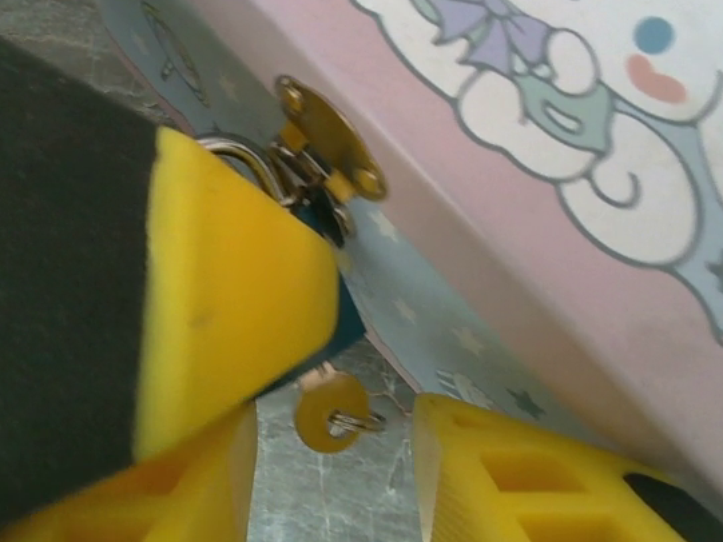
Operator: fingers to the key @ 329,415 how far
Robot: About 0.3 centimetres from the key @ 329,415.
